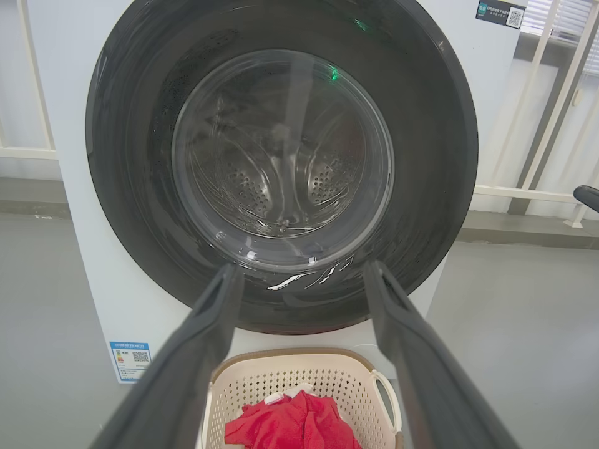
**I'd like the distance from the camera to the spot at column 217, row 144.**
45.5 centimeters

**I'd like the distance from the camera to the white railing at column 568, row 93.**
140.9 centimeters

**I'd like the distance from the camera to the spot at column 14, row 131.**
132.7 centimeters

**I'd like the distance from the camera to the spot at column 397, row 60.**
35.6 centimeters

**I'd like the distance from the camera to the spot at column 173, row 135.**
41.7 centimeters

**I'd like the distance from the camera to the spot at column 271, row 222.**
51.0 centimeters

